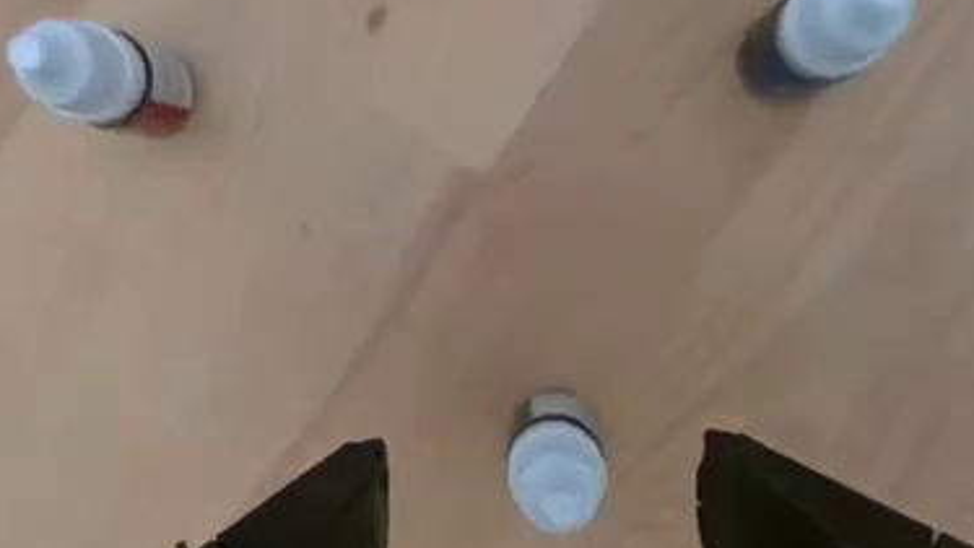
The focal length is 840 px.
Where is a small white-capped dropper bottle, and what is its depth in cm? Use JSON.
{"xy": [559, 471], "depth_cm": 14.7}
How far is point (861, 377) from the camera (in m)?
0.182
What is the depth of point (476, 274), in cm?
18.6
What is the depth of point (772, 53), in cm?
17.4
